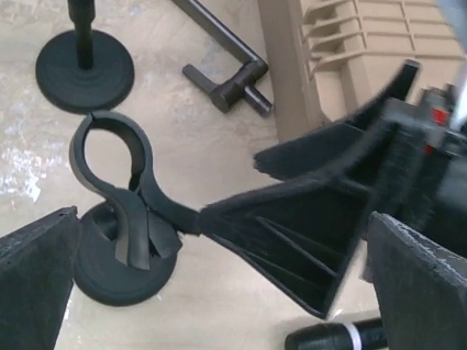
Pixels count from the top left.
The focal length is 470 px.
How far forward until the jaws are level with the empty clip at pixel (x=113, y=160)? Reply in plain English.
It's 10.0 inches.
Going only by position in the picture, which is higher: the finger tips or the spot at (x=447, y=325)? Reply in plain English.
In the picture, the finger tips appear higher than the spot at (x=447, y=325).
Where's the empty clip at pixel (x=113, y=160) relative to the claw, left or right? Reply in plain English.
Left, that's it.
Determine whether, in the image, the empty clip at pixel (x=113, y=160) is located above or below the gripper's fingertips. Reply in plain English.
In the image, the empty clip at pixel (x=113, y=160) is above the gripper's fingertips.
